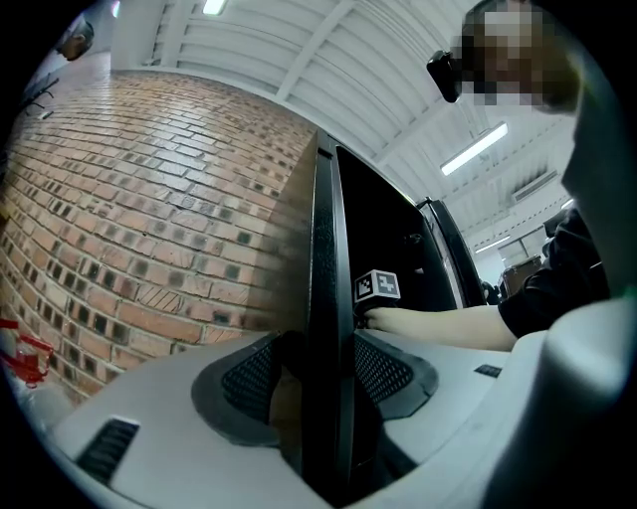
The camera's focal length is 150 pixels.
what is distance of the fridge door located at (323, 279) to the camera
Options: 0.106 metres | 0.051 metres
0.106 metres
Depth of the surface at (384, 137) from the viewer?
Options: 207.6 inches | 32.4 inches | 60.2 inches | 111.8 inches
60.2 inches
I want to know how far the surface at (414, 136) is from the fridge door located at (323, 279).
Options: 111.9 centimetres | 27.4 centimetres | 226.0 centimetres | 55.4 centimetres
226.0 centimetres
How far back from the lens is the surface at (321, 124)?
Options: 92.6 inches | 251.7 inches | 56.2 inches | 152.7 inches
56.2 inches
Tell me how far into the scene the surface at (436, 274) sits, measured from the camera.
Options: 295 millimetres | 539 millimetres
295 millimetres
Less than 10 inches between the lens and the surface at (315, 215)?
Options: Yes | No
Yes
